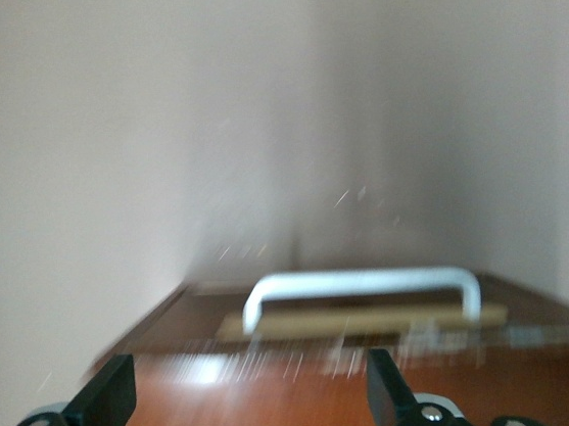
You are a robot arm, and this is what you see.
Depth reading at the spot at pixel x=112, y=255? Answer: ~443 mm
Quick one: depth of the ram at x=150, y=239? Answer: not visible
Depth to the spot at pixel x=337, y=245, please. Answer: ~440 mm
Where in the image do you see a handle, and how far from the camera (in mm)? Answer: x=363, y=285, 300 mm
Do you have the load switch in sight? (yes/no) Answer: no
